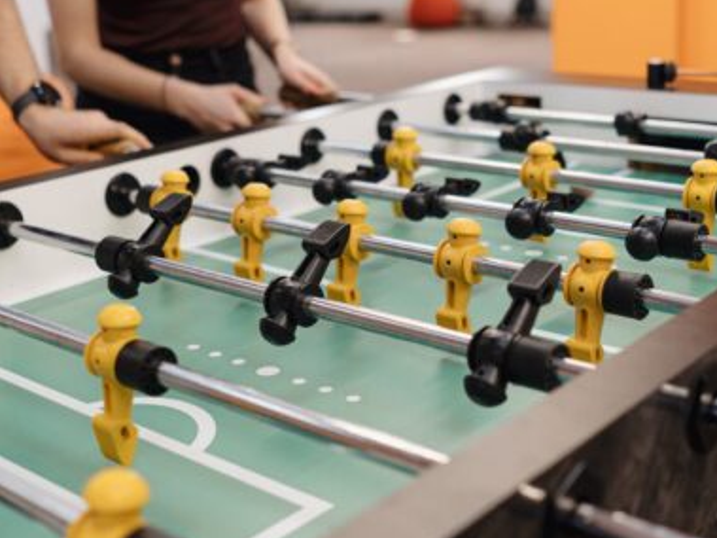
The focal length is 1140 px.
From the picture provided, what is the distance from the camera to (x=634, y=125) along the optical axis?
1.91 metres

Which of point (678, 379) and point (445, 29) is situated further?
point (445, 29)

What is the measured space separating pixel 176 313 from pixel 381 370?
0.29m

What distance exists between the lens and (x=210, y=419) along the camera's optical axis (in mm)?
1109

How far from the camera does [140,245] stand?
127 centimetres

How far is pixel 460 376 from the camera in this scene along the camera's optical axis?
118 cm

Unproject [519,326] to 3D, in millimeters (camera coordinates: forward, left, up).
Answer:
(963, -135, -48)

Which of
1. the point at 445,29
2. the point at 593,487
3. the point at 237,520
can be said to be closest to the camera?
the point at 593,487

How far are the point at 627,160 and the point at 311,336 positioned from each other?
0.88 meters

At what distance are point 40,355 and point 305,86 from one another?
1.21 metres

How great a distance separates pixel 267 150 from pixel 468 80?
0.55 m

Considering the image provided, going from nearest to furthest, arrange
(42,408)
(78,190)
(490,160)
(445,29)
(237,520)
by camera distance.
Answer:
(237,520)
(42,408)
(78,190)
(490,160)
(445,29)

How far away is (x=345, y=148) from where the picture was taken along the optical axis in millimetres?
1813

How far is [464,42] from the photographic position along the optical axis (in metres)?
10.5

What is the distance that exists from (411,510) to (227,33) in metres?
2.07

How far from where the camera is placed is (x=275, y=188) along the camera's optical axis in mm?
1752

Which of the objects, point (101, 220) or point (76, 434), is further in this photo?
point (101, 220)

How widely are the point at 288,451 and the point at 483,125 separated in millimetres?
1184

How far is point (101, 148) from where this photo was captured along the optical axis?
1.81 meters

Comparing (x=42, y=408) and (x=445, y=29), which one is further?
(x=445, y=29)

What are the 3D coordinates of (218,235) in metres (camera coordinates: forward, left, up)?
(1.65, 0.20, 0.05)

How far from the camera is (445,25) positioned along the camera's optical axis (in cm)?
1180

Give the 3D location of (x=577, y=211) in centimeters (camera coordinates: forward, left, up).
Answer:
(167, -32, 9)
